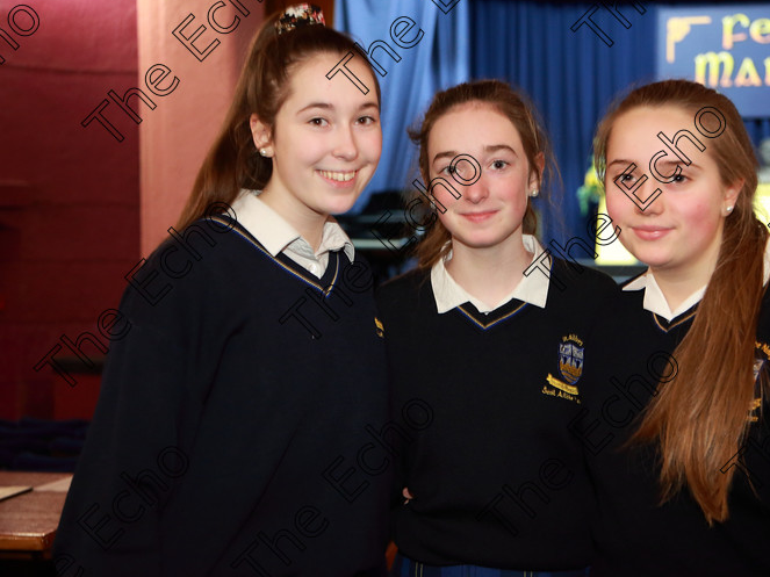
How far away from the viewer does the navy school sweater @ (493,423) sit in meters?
2.18 m
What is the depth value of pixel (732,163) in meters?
2.15 m
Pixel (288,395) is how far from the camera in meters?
2.13 m
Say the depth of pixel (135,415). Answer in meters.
2.08 m
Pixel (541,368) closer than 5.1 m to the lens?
yes
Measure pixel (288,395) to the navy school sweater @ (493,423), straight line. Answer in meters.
0.34 m
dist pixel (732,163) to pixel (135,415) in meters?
1.05 m
